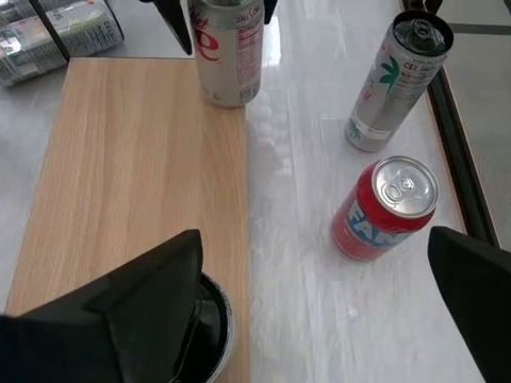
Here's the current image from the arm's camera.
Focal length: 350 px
Input: Any idea how wide the red can located at (388,206) is?
Output: 0.060m.
Input: I'd like the distance from the camera to the red can located at (388,206).
Output: 0.263m.
